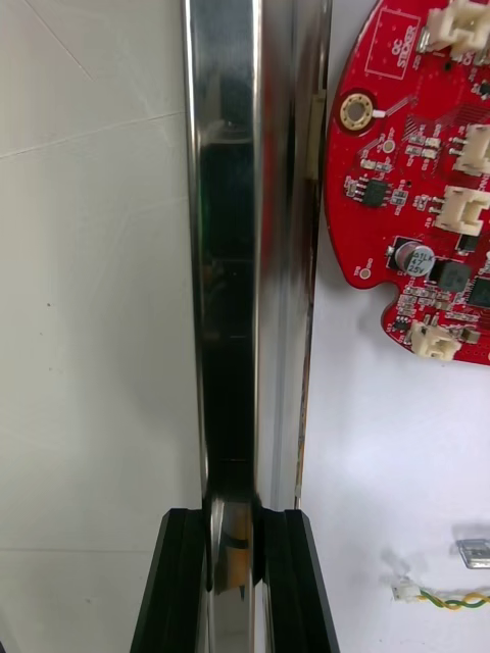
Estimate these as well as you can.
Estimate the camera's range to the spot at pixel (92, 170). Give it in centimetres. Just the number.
9
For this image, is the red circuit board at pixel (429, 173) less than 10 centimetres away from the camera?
yes
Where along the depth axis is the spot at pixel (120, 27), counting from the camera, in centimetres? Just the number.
8
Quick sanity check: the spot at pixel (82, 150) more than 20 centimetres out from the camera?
no
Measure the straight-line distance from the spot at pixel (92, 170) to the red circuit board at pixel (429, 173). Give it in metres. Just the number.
0.07
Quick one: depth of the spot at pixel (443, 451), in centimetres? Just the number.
11
